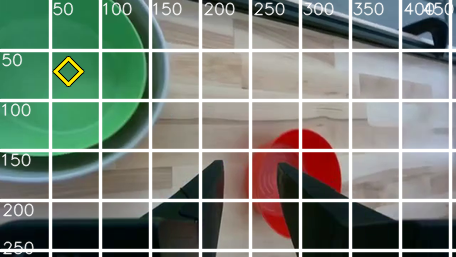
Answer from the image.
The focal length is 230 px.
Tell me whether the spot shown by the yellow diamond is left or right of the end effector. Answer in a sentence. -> To center on the spot shown by the yellow diamond, the arm must translate left.
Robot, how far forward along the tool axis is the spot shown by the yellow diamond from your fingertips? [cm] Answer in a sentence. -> Along the gripper's pointing direction, the spot shown by the yellow diamond lies ahead of the fingertips by 10.4 cm.
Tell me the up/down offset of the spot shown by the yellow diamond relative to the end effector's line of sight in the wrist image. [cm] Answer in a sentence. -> Measured in the wrist cam image, the spot shown by the yellow diamond's vertical distance from the end effector's aim line is 3.6 cm up.
